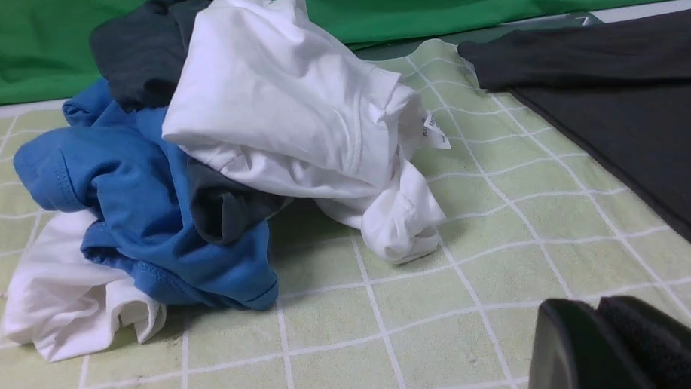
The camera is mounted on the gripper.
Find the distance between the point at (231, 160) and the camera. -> About 342 millimetres from the camera.
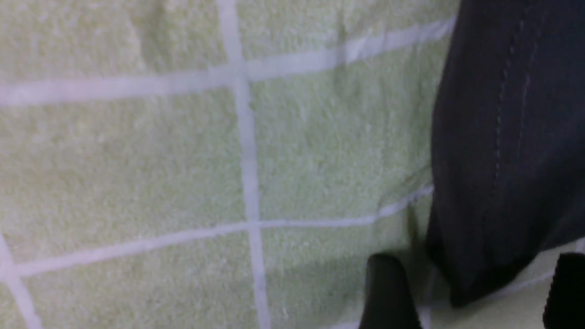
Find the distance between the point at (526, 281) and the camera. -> About 128 millimetres from the camera.
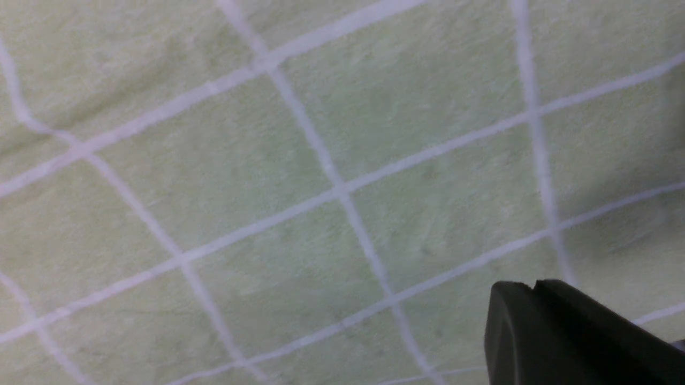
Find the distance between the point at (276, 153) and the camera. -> About 125 millimetres from the camera.
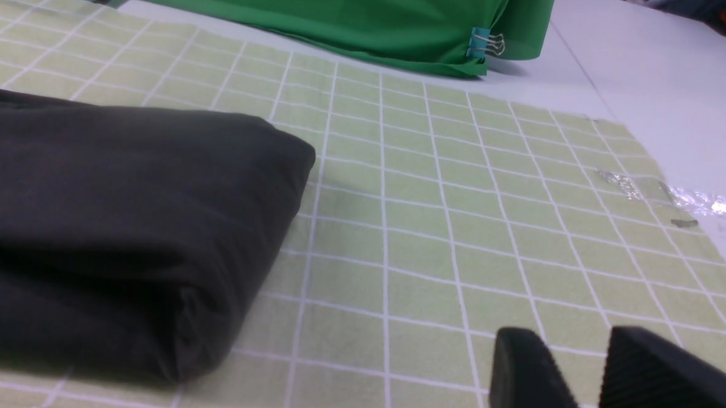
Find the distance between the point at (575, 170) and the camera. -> About 527 millimetres from the camera.
